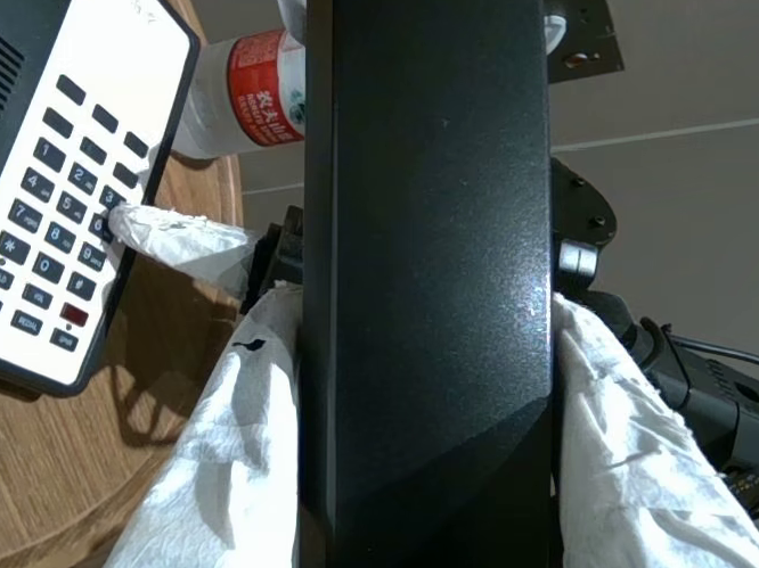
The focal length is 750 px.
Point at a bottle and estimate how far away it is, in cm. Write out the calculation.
Location: (245, 91)
Endpoints: (228, 41), (247, 150)
Apparent size = √((247 − 228)² + (150 − 41)²) = 111 px
Physical size ≈ 6.0 cm
Distance = focal length × physical size ÷ apparent size = 750 × 6.0 ÷ 111 = 40.5 cm
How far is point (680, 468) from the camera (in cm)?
8.0
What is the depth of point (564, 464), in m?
0.094
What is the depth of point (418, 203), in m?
0.096
